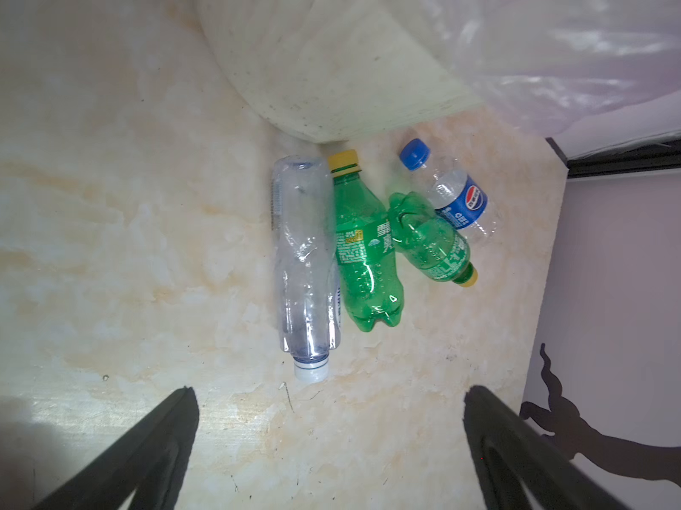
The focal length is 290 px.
From the camera, how far is the spot at pixel (456, 170)?
A. 10.6 centimetres B. 6.0 centimetres C. 18.8 centimetres D. 33.3 centimetres
Answer:
D. 33.3 centimetres
From the camera, how far is the spot at pixel (651, 356)?
A. 51.5 centimetres B. 106.1 centimetres
Answer:
A. 51.5 centimetres
From the camera, how far is the spot at pixel (6, 494)?
A. 38.5 centimetres B. 18.0 centimetres
Answer:
B. 18.0 centimetres
From the camera, how far is the spot at pixel (453, 132)?
A. 89.4 centimetres B. 59.7 centimetres C. 39.8 centimetres
Answer:
C. 39.8 centimetres
From the camera, how far is the spot at pixel (326, 238)?
A. 25.1 centimetres B. 16.6 centimetres
Answer:
A. 25.1 centimetres
From the camera, how far is the spot at pixel (115, 462)?
A. 6.4 centimetres B. 11.9 centimetres
Answer:
A. 6.4 centimetres
